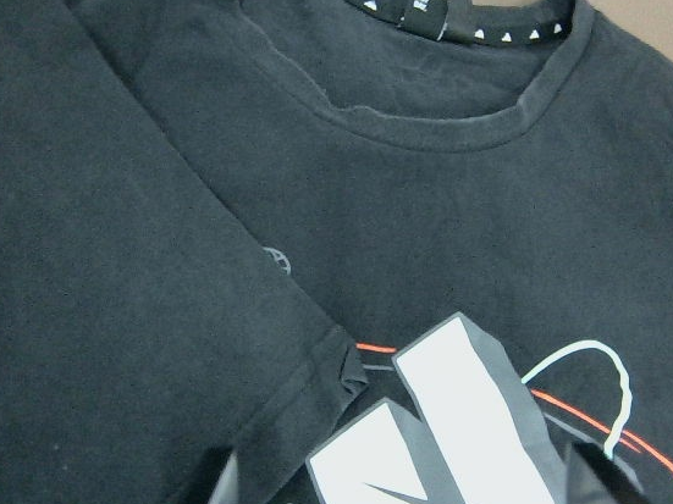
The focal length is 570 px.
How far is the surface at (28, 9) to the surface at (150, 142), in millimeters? 74
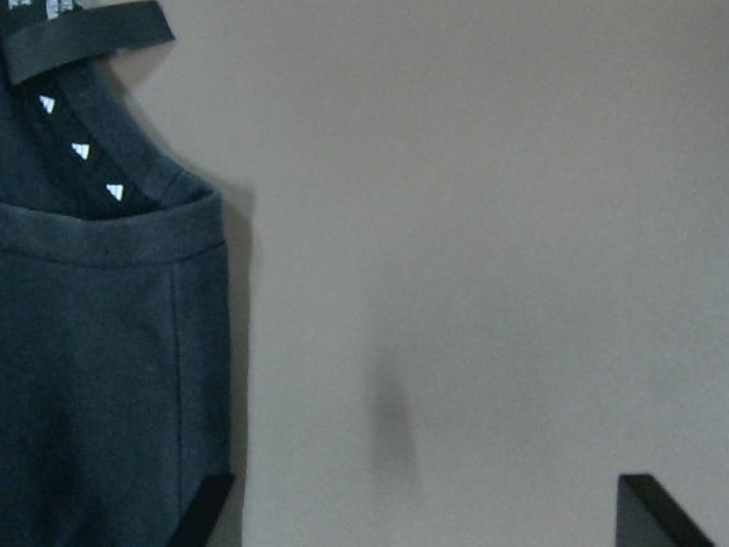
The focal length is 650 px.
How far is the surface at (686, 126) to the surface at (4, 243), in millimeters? 250
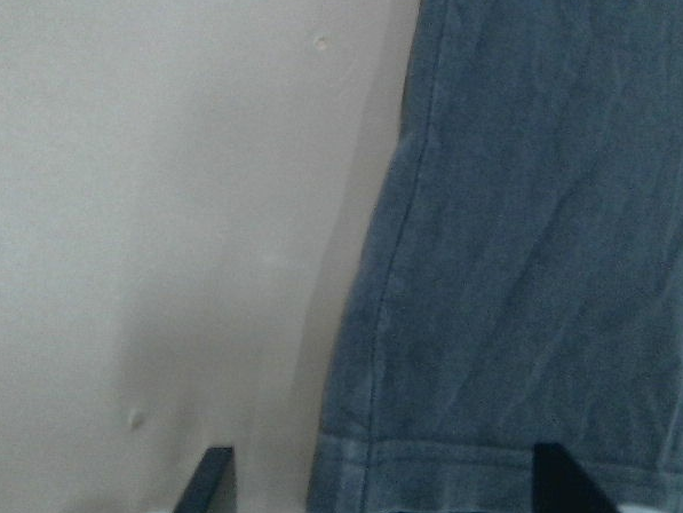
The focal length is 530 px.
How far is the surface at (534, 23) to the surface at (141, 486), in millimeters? 203
